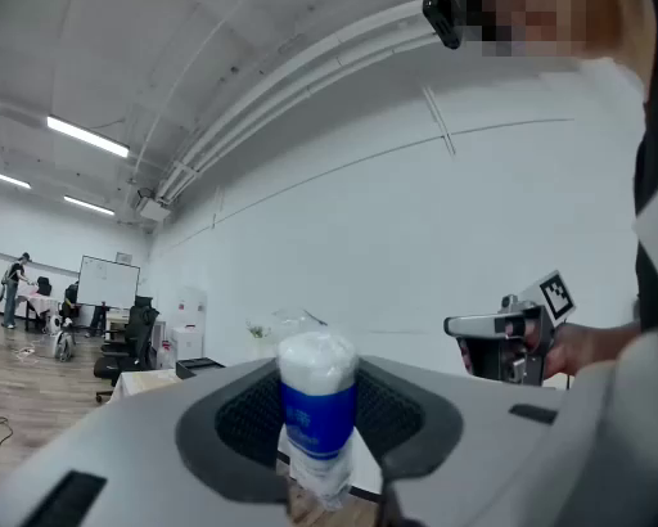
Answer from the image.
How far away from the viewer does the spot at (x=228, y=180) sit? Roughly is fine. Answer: The camera is 2.30 meters from the spot at (x=228, y=180).
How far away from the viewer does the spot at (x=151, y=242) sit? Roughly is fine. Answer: The camera is 4.42 meters from the spot at (x=151, y=242).
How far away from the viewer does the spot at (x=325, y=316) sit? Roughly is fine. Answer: The camera is 1.16 meters from the spot at (x=325, y=316).
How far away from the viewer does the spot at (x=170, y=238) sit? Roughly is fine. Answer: The camera is 3.27 meters from the spot at (x=170, y=238).
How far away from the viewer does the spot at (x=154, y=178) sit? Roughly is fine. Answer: The camera is 2.64 meters from the spot at (x=154, y=178).
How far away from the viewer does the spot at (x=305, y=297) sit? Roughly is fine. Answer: The camera is 1.27 meters from the spot at (x=305, y=297).
